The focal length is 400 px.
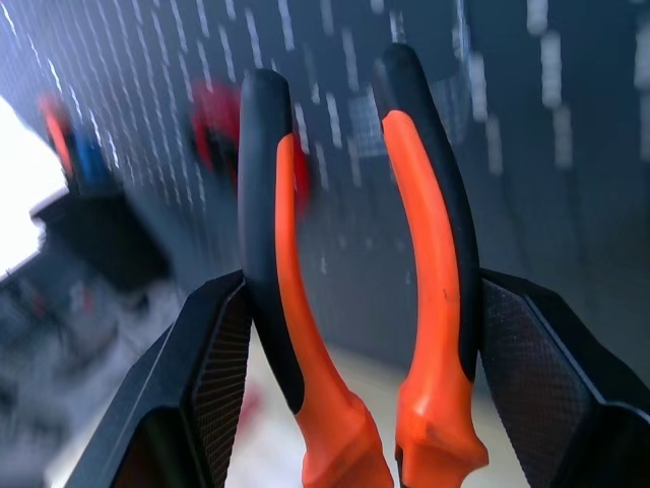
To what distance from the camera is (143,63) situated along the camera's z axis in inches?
9.94

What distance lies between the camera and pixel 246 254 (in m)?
0.085

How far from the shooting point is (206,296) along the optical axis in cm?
8.0

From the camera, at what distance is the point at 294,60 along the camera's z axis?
0.589 ft

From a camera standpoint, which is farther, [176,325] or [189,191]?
[189,191]

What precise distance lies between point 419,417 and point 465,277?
2.9 centimetres

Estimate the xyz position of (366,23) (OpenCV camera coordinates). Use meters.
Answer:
(0.017, -0.083, 0.149)

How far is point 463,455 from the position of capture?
3.08 inches

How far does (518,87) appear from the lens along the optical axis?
0.133 meters

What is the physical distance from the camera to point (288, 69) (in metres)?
0.185

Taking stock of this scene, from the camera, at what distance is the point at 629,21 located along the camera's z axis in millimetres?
107

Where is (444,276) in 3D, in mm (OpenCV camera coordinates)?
(25, 6, 81)

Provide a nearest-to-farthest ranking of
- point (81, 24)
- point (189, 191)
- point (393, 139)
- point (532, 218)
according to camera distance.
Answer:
1. point (393, 139)
2. point (532, 218)
3. point (81, 24)
4. point (189, 191)

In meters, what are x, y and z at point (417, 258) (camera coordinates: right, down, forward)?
(0.021, 0.003, 0.087)

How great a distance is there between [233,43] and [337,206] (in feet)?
0.327

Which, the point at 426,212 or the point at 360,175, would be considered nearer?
the point at 426,212

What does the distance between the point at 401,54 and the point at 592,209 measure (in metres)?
0.100

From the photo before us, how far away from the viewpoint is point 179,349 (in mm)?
65

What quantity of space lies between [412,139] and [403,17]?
0.077 m

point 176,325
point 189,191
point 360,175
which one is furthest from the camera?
point 189,191

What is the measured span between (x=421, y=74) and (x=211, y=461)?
91mm

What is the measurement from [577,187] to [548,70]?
0.144 feet

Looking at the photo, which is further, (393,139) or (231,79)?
(231,79)
